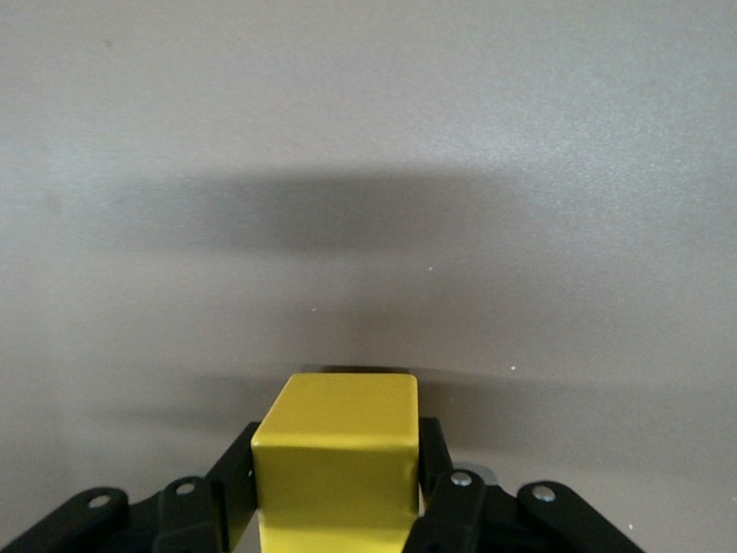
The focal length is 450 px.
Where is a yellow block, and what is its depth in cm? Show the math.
Position in the image: (336, 442)
Edge pixels: (255, 463), (417, 463)
Size in pixels = 417 − 255 = 162 px
Actual size ≈ 4.9 cm
Distance = focal length × actual size ÷ size in pixels = 450 × 4.9 ÷ 162 = 13.6 cm
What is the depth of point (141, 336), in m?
0.201
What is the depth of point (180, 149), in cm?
18.1
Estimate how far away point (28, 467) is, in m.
0.226
